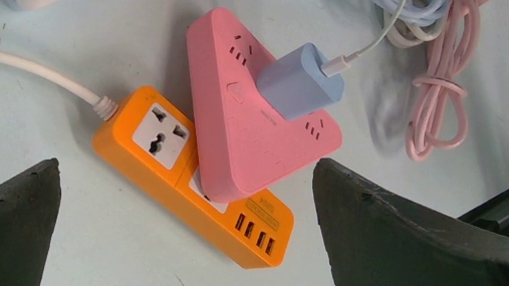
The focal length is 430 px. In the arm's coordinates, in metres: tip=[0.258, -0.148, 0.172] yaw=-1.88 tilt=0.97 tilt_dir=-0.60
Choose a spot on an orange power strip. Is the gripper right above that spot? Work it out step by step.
Orange power strip: pixel (145, 141)
Where the gripper would land: (105, 153)
Error right in the picture ≈ 0.023 m
Error up in the picture ≈ 0.007 m
Picture right, in the arm's axes = (cos(yaw), sin(yaw)) = (cos(-1.88), sin(-1.88)) = (-0.304, -0.953)
Picture up, in the arm's axes = (-sin(yaw), cos(yaw)) = (0.953, -0.304)
Move = error right × picture right + error up × picture up = 0.023 × (-0.304, -0.953) + 0.007 × (0.953, -0.304) = (0.000, -0.024) m
Target = tip + move = (0.258, -0.148) + (0.000, -0.024) = (0.258, -0.172) m
Length of the move = √(0.000² + (-0.024)²) = 0.024 m
Lined up (within 0.02 m)? 0.024 ≥ 0.02, so no
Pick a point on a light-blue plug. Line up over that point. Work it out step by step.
Light-blue plug: pixel (298, 89)
Where the gripper would land: (105, 153)
Error right in the picture ≈ 0.121 m
Error up in the picture ≈ 0.042 m
Picture right, in the arm's axes = (cos(yaw), sin(yaw)) = (cos(-1.88), sin(-1.88)) = (-0.304, -0.953)
Picture up, in the arm's axes = (-sin(yaw), cos(yaw)) = (0.953, -0.304)
Move = error right × picture right + error up × picture up = 0.121 × (-0.304, -0.953) + 0.042 × (0.953, -0.304) = (0.003, -0.128) m
Target = tip + move = (0.258, -0.148) + (0.003, -0.128) = (0.261, -0.276) m
Length of the move = √(0.003² + (-0.128)²) = 0.128 m
Lined up to begin with (within 0.02 m)? 0.128 ≥ 0.02, so no
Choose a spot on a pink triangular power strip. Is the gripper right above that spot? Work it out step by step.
Pink triangular power strip: pixel (257, 147)
Where the gripper would land: (105, 153)
Error right in the picture ≈ 0.096 m
Error up in the picture ≈ 0.004 m
Picture right, in the arm's axes = (cos(yaw), sin(yaw)) = (cos(-1.88), sin(-1.88)) = (-0.304, -0.953)
Picture up, in the arm's axes = (-sin(yaw), cos(yaw)) = (0.953, -0.304)
Move = error right × picture right + error up × picture up = 0.096 × (-0.304, -0.953) + 0.004 × (0.953, -0.304) = (-0.025, -0.093) m
Target = tip + move = (0.258, -0.148) + (-0.025, -0.093) = (0.233, -0.241) m
Length of the move = √((-0.025)² + (-0.093)²) = 0.096 m
Lined up (within 0.02 m)? 0.096 ≥ 0.02, so no
